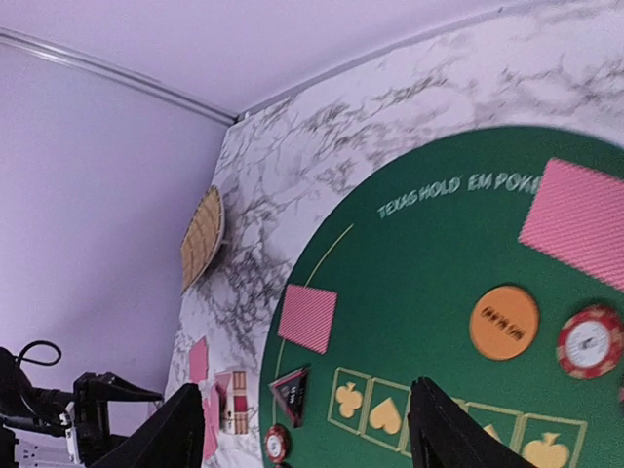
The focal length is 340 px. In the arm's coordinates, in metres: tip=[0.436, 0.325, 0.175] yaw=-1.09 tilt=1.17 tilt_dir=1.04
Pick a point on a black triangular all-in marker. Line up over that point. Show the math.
Black triangular all-in marker: at (289, 387)
Spot straight below the gripper: (498, 371)
Error right in the picture ≈ -0.229 m
Error up in the picture ≈ 0.000 m
Picture right, in the arm's axes = (cos(yaw), sin(yaw)) = (cos(-1.09), sin(-1.09)) = (0.462, -0.887)
Picture up, in the arm's axes = (-sin(yaw), cos(yaw)) = (0.887, 0.462)
Move = error right × picture right + error up × picture up = -0.229 × (0.462, -0.887) + 0.000 × (0.887, 0.462) = (-0.106, 0.203) m
Target = tip + move = (0.436, 0.325) + (-0.106, 0.203) = (0.330, 0.528) m
Length of the move = √((-0.106)² + 0.203²) = 0.229 m
Lined up already (within 0.02 m)? 0.229 ≥ 0.02, so no
